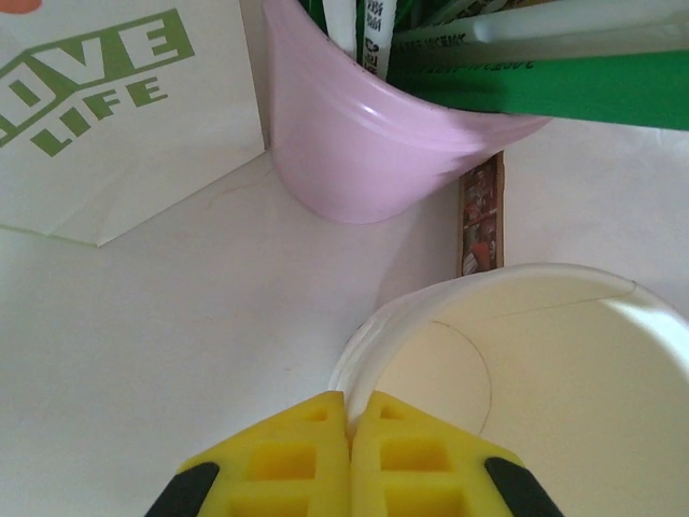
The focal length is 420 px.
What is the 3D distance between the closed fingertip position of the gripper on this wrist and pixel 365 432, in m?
0.022

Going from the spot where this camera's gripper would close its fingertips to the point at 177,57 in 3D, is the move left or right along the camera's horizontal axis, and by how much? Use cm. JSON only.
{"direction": "left", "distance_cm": 5.4}

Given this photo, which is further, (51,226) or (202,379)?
(202,379)

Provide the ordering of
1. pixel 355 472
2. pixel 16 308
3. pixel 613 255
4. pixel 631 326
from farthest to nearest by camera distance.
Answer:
pixel 613 255, pixel 16 308, pixel 631 326, pixel 355 472

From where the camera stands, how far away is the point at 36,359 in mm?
222

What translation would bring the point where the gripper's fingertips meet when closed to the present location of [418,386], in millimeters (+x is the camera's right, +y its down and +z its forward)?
(26, 14, 69)

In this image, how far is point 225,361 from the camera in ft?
0.777

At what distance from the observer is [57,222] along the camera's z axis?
17.8 centimetres

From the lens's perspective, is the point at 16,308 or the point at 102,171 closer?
the point at 102,171

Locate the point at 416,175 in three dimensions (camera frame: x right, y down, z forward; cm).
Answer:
(2.5, -2.9, 15.0)

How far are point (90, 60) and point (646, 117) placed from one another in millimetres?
131

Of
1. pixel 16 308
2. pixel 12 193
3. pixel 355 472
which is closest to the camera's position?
pixel 355 472

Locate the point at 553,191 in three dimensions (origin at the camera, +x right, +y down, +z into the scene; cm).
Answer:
(12.1, -3.9, 24.4)

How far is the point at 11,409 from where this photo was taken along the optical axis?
0.219 metres

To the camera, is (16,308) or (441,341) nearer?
(441,341)

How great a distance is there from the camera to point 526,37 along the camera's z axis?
0.093 metres

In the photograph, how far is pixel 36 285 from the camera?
225 mm

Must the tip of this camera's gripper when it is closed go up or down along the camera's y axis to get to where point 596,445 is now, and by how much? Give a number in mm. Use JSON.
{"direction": "down", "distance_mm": 19}

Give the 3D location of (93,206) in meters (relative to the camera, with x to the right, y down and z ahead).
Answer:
(-0.112, -0.023, 0.186)

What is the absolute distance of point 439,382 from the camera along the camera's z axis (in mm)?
162

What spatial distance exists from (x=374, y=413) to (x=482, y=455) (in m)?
0.022

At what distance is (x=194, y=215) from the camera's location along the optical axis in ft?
0.790

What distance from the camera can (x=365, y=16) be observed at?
0.308 feet

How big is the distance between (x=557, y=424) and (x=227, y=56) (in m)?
0.162

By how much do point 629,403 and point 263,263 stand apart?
18.4 centimetres

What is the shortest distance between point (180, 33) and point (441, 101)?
0.258 ft

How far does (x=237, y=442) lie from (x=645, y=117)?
0.088 metres
